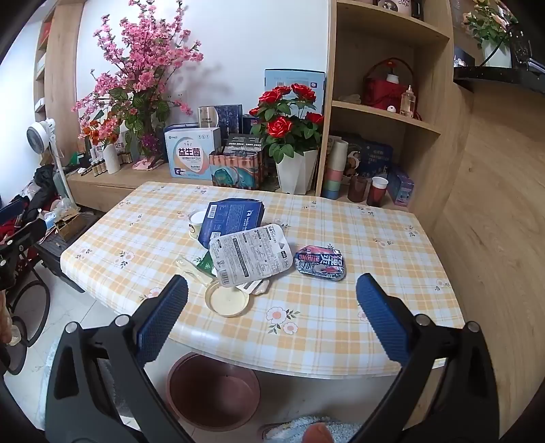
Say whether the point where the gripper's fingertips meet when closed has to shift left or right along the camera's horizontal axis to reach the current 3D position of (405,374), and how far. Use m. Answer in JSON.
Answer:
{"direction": "right", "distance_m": 0.042}

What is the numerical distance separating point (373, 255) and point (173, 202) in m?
0.686

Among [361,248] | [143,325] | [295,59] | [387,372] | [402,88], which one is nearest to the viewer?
[143,325]

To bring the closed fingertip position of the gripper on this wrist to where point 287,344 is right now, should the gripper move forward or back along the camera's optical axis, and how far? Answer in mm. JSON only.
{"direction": "forward", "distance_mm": 199}

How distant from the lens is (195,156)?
0.878m

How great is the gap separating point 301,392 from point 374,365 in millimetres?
494

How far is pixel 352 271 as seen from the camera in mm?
474

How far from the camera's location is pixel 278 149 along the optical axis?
655mm

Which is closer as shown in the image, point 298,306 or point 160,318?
point 160,318

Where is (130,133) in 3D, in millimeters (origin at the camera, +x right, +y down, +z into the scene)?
(-889, -533, 1010)

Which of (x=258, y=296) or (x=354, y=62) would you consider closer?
(x=258, y=296)

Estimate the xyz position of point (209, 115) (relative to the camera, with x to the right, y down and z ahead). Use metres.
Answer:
(-0.298, -0.483, 0.866)

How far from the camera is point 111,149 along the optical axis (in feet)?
3.285

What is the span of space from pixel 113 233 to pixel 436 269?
1016 mm

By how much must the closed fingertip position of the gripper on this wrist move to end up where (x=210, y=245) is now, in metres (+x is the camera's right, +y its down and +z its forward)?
(-0.127, 0.017, 0.277)

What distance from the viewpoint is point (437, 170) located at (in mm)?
575

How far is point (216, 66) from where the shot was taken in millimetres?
870

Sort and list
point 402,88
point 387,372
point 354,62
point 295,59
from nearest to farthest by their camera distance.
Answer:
point 387,372, point 402,88, point 354,62, point 295,59

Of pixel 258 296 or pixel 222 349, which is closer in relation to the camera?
pixel 222 349

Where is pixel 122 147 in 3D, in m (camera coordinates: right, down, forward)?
(-1.061, -0.503, 1.137)

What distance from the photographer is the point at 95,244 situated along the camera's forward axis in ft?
1.627

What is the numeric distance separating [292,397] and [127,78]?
162.7 centimetres

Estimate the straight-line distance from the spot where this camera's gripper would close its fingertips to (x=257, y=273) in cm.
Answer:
30.6

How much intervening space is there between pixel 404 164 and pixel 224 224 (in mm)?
855

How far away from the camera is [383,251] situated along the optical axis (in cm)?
53.2

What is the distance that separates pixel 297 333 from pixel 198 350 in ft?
0.628

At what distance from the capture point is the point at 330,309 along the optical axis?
0.390 metres
